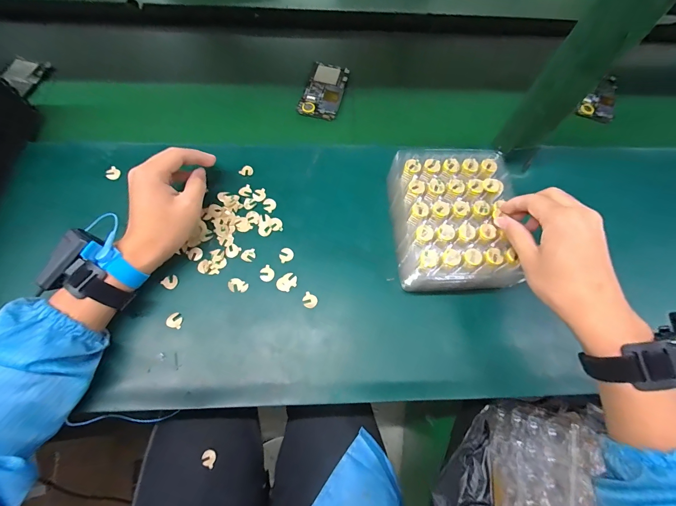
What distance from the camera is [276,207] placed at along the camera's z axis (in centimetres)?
44.1

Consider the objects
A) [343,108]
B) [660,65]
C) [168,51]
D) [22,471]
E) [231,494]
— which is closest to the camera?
[22,471]

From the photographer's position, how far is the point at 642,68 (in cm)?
120.1

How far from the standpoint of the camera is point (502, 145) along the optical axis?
0.455m

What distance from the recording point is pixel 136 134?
0.567 meters

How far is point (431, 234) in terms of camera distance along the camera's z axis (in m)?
0.365

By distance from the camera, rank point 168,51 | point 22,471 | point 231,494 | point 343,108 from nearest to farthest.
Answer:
point 22,471, point 231,494, point 343,108, point 168,51

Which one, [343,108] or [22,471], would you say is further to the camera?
[343,108]

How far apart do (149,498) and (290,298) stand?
32.7 cm

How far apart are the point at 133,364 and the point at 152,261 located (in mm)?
119

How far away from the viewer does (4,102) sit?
0.425 metres

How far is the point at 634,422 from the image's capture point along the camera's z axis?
248mm

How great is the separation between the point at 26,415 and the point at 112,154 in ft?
1.143

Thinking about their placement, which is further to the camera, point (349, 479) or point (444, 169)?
point (349, 479)

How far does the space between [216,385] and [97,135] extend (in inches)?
19.08

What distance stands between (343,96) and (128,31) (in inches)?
17.98

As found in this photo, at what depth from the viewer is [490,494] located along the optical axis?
43.4 cm

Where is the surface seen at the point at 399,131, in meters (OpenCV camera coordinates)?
(0.103, -0.204, 0.527)

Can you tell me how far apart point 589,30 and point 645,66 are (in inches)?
53.65

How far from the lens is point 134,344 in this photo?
36.5 cm

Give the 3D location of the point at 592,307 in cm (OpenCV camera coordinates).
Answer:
(21.8, 4.7, 26.9)

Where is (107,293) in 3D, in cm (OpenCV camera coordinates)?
(-24.9, 4.4, 33.9)
